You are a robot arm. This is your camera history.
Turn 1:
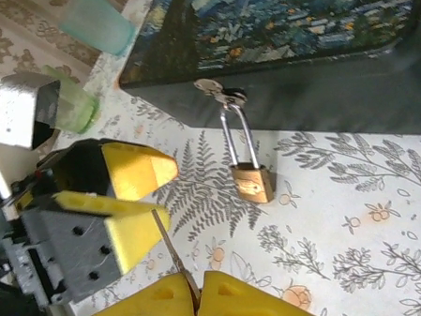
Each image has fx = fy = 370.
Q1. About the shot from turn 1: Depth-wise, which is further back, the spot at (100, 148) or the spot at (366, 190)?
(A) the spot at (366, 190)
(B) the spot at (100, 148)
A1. B

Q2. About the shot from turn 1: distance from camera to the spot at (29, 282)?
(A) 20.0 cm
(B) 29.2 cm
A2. A

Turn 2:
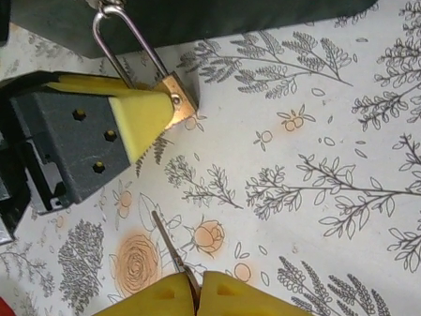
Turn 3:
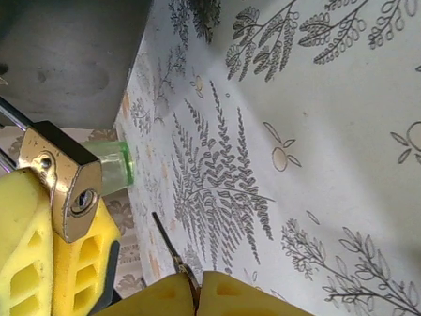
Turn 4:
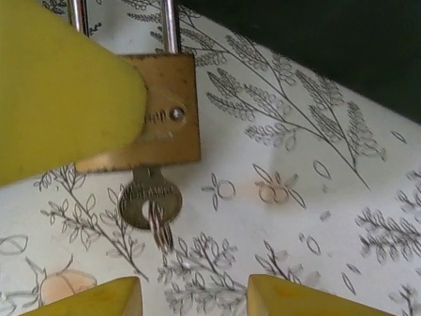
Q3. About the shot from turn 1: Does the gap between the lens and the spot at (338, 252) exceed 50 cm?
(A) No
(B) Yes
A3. A

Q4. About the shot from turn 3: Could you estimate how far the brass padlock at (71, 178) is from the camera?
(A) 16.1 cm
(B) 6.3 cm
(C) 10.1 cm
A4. C

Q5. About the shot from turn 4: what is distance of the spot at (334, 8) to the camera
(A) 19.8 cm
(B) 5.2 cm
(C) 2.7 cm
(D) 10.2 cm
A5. D

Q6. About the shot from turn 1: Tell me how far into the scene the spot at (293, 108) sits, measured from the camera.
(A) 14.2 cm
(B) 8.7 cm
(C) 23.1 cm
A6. C

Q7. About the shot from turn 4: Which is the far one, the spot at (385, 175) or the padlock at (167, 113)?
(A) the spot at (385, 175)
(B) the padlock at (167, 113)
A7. A

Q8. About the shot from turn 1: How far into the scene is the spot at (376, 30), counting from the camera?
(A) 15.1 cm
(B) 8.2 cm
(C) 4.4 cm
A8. A

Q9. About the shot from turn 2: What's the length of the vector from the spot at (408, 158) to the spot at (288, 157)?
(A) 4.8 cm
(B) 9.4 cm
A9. A

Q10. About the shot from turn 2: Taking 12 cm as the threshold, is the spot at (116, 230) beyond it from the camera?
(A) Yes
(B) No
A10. A

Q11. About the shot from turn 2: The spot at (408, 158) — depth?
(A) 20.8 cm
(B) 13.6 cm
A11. B

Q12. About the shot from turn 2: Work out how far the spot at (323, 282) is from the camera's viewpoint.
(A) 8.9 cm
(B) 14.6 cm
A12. B

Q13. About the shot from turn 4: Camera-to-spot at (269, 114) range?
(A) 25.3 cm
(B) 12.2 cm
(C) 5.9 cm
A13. B

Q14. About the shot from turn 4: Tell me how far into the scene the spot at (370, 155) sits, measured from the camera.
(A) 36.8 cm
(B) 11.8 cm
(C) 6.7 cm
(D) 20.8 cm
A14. B

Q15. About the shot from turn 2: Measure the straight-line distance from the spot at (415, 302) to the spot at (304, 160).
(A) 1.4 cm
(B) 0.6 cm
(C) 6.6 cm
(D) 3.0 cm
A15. C

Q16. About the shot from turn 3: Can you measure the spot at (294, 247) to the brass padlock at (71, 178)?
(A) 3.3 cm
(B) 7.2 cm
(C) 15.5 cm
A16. B

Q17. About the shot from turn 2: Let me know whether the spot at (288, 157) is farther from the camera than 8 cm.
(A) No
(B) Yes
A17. B

